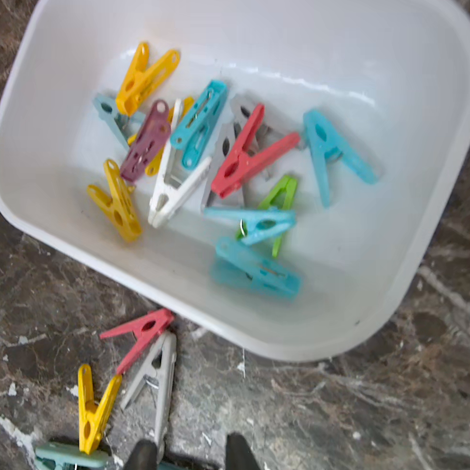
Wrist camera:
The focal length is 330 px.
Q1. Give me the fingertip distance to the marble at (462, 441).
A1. 168 mm from the fingertips.

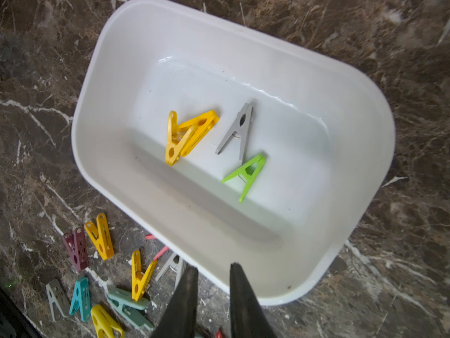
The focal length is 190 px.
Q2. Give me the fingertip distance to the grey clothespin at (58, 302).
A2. 332 mm from the fingertips.

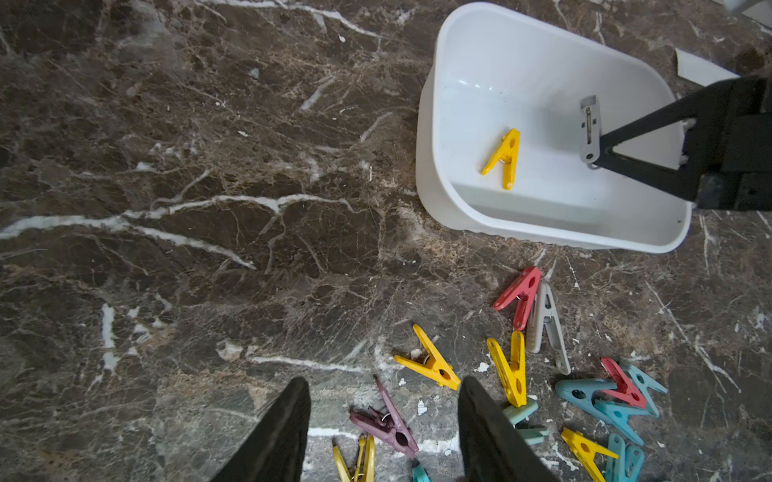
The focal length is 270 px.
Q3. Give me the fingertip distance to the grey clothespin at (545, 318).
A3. 215 mm from the fingertips.

